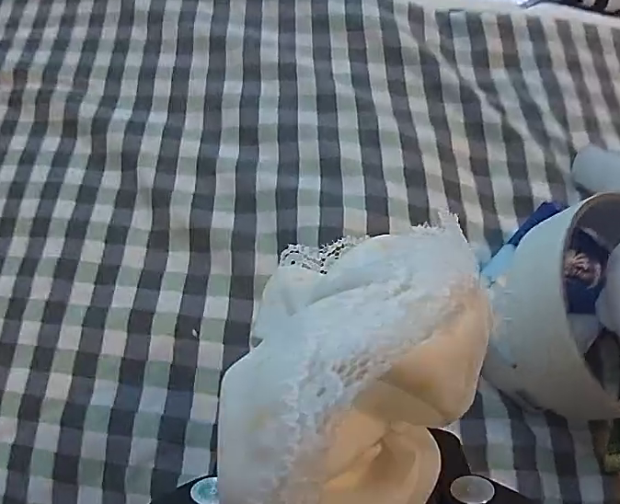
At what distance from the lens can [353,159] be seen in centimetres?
24.7

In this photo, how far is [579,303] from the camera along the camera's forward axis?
0.612ft

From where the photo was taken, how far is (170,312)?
0.214m

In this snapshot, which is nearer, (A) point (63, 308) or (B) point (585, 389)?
(B) point (585, 389)

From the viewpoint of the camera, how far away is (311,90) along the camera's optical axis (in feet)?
0.885

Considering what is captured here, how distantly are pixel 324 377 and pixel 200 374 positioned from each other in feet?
0.439

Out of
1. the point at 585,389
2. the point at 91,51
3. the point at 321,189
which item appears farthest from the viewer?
the point at 91,51

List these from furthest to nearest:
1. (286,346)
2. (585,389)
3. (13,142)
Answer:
(13,142) > (585,389) > (286,346)

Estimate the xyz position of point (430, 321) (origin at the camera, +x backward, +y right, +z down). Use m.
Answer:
(-0.083, 0.018, 0.010)

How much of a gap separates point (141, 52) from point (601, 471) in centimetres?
29.6

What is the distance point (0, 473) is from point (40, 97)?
0.627 feet

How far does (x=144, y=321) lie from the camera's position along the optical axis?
211mm

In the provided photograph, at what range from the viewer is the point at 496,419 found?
0.634 ft

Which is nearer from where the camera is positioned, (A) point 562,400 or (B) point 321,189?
(A) point 562,400

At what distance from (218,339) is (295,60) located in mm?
151

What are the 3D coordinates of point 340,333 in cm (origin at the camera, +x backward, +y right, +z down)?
(-8.1, 0.4, 1.2)

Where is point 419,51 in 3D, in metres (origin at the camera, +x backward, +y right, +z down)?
(-0.281, 0.057, -0.105)

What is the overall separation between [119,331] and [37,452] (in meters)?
0.057

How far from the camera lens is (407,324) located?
0.082 m

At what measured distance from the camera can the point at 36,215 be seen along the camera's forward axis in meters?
0.237

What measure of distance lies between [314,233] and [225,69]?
113 mm

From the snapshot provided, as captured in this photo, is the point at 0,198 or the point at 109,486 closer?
the point at 109,486

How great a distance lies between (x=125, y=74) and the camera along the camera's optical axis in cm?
28.1
